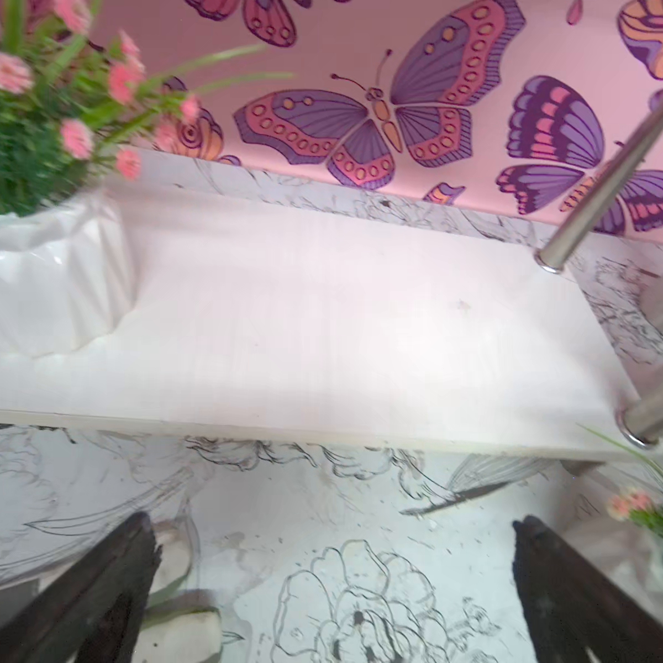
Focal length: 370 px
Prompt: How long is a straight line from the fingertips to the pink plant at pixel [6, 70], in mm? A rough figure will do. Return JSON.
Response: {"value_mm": 153}

